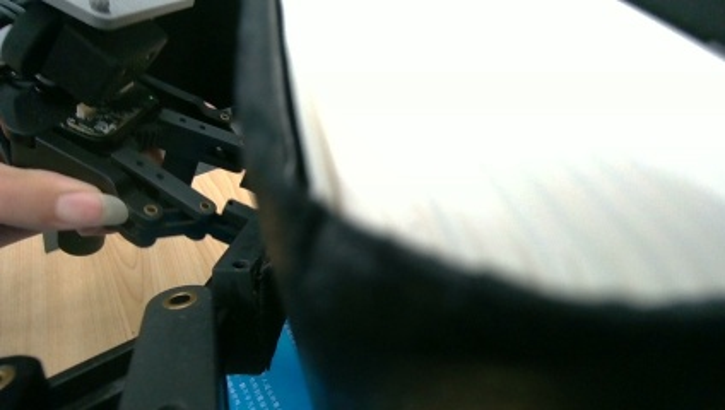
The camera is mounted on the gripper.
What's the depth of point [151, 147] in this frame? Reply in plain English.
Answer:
About 19.9 cm from the camera.
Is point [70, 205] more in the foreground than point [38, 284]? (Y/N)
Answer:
Y.
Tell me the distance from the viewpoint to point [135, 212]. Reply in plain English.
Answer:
That's 15.2 cm.
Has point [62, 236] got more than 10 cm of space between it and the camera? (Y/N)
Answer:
Y.
